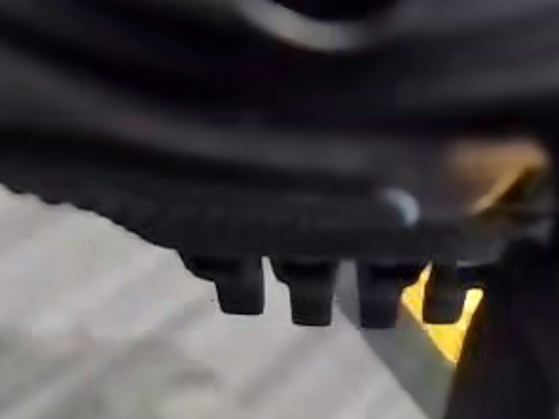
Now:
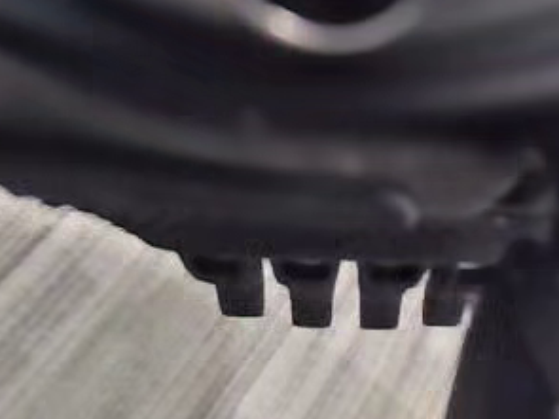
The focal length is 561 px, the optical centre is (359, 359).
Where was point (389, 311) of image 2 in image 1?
on the gripper
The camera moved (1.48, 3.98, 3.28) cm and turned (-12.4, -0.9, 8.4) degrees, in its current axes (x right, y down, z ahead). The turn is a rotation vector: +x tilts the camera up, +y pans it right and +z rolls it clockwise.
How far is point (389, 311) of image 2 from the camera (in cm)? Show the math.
Match in image 1: it moves with the camera, so can't triangulate
Depth by eye ≈ 14.1 cm
